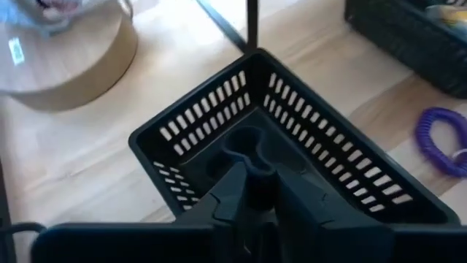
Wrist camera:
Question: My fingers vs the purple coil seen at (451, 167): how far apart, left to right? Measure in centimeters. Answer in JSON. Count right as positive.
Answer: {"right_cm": 14.9}

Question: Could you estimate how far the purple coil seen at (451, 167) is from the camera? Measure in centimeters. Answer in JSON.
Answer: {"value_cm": 17.2}

